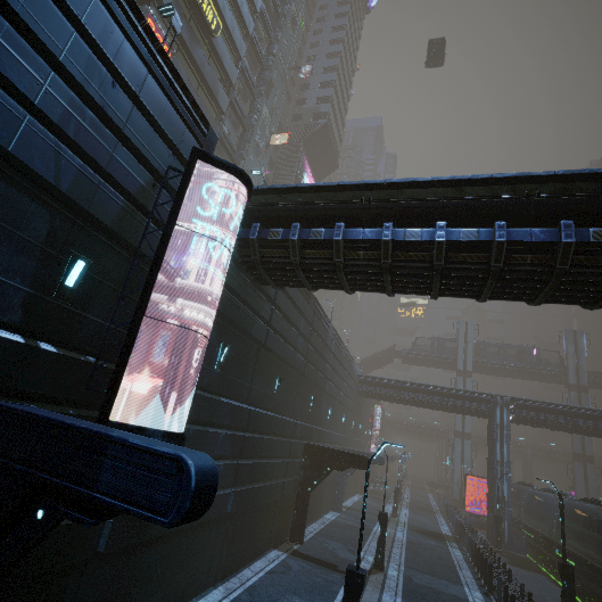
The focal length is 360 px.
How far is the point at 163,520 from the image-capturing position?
375 centimetres

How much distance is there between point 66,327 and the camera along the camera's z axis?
634 cm

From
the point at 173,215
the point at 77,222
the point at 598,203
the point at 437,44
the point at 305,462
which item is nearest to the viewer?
the point at 77,222

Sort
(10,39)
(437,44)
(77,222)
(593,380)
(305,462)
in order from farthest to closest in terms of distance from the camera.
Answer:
1. (593,380)
2. (437,44)
3. (305,462)
4. (77,222)
5. (10,39)

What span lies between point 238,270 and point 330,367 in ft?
53.1

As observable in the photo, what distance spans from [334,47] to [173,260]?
60231mm

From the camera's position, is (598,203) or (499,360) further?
(499,360)

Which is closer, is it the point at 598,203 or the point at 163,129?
the point at 163,129

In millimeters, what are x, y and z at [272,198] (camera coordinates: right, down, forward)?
(-935, -3285, 11536)

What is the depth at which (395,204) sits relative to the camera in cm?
1014

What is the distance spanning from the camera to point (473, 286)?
10566mm

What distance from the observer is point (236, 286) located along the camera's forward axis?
11882 mm

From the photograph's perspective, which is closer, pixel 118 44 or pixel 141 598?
pixel 118 44

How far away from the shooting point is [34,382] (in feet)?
18.5

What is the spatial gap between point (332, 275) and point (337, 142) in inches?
2000

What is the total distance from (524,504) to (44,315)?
40.4m

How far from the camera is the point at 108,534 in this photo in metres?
7.42

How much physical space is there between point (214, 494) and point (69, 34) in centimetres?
744

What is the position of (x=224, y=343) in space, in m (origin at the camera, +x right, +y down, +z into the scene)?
(-2.53, 1.37, 11.85)

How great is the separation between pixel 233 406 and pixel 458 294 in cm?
806

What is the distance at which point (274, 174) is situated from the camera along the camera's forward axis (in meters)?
48.6

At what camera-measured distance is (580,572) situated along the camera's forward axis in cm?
2164

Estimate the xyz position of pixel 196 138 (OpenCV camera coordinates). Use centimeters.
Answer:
(-299, -463, 1006)
